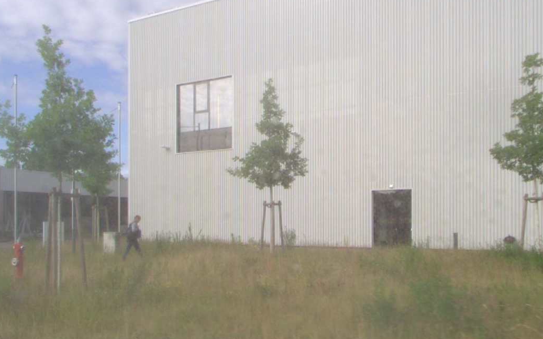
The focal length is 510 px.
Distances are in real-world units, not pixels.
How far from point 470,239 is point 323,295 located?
53.8 feet

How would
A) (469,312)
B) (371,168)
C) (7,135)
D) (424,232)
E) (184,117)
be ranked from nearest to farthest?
(469,312)
(7,135)
(424,232)
(371,168)
(184,117)

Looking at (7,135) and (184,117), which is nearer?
(7,135)

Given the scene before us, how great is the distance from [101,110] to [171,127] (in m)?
22.4

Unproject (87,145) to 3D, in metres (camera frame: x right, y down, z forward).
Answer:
(-3.63, -0.45, 10.29)

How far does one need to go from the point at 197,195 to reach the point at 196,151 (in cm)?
266

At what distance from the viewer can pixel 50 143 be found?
10.1 metres

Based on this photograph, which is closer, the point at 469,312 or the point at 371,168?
the point at 469,312

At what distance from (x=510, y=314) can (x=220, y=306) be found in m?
4.42

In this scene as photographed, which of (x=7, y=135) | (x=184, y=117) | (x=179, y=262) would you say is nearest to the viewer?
(x=7, y=135)

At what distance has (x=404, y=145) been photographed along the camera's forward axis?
83.6 feet

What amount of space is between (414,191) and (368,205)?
244 centimetres

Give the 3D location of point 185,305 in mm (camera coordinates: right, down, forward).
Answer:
(-1417, 2149, 8298)

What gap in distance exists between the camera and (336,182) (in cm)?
2712

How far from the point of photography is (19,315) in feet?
24.8

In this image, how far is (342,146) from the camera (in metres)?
27.2

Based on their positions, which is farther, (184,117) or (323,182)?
(184,117)

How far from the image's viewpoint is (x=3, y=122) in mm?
9849

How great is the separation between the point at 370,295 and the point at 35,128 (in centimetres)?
697

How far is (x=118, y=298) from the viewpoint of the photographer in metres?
8.31

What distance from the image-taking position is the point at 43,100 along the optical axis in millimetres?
10258

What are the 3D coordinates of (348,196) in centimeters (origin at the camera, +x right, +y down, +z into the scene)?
(404, 140, 2670)

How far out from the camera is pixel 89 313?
7536 millimetres
